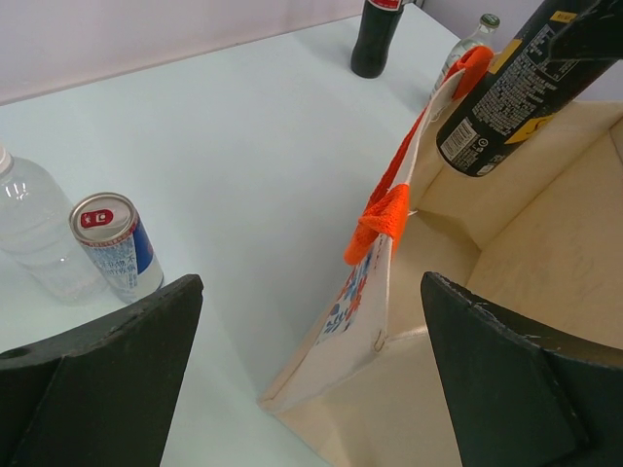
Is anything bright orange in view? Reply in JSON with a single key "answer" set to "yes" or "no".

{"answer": "yes"}

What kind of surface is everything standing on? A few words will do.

A plain, pale tabletop

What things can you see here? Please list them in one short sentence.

There are a clear bottle, a silver and blue can, a dark bottle with a red label, another clear bottle at the back, a black cylindrical container, and an open bag with orange handles.

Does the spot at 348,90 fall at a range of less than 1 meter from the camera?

Yes.

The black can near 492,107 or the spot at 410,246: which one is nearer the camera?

The black can near 492,107.

